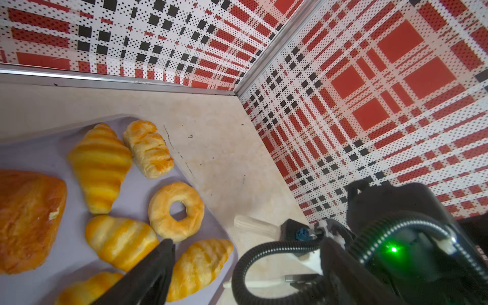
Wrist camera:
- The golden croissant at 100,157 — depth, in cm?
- 26.4 cm.
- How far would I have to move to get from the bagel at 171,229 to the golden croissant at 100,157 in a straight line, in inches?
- 6.2 in.
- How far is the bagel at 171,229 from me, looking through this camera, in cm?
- 30.1 cm.
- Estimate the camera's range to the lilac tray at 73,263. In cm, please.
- 22.9 cm.
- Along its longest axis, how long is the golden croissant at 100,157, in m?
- 0.113 m.
